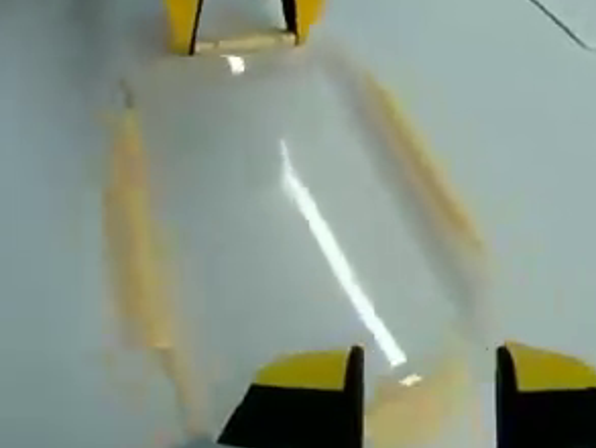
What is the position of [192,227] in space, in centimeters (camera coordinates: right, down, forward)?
(-4.7, 0.2, 18.6)

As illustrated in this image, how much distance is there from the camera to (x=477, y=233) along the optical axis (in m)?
0.201

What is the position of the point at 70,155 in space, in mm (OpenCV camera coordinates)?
(-120, -28, 196)

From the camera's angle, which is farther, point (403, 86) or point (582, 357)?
point (403, 86)

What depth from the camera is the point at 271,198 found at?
0.653 feet

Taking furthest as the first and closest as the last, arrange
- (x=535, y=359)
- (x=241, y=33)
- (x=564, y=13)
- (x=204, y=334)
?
(x=564, y=13)
(x=241, y=33)
(x=204, y=334)
(x=535, y=359)

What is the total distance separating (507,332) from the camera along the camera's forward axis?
17.3 centimetres

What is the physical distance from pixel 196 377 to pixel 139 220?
72 mm

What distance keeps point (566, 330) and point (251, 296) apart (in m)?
0.147

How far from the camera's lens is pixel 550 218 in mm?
212

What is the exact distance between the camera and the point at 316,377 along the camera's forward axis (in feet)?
0.323

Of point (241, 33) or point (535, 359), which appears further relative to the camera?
point (241, 33)

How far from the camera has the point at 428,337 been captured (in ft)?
0.559

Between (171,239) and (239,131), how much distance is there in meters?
0.069

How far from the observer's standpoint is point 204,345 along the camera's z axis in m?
0.160

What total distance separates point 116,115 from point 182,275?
3.93 inches

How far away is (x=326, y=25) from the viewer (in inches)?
11.07

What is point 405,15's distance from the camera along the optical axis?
30.7cm

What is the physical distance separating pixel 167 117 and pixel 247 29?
93 mm

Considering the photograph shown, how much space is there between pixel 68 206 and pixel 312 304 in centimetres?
12.2

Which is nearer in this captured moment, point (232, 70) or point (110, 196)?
point (110, 196)

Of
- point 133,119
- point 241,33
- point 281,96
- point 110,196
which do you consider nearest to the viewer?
point 110,196

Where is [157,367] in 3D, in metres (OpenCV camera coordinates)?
(-0.057, 0.055, 0.153)
